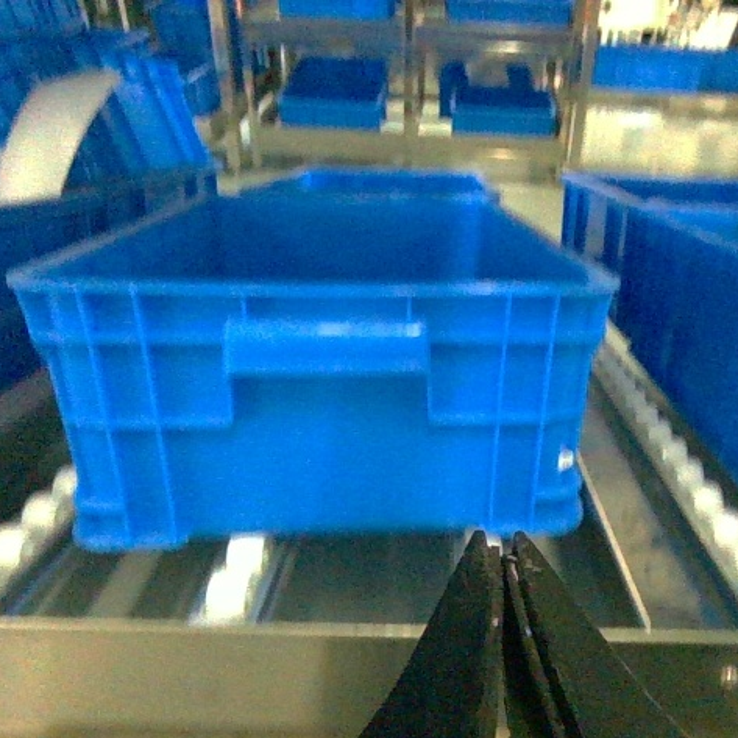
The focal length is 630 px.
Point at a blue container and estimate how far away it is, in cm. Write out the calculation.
Location: (359, 362)
Edges: (52, 373), (591, 353)
Apparent span = √((591 − 52)² + (373 − 353)²) = 539 px
Physical span ≈ 28.9 cm
Depth = focal length × physical span / apparent span = 630 × 28.9 / 539 = 33.8 cm
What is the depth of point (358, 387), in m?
0.342
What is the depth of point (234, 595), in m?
0.351
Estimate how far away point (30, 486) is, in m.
0.470
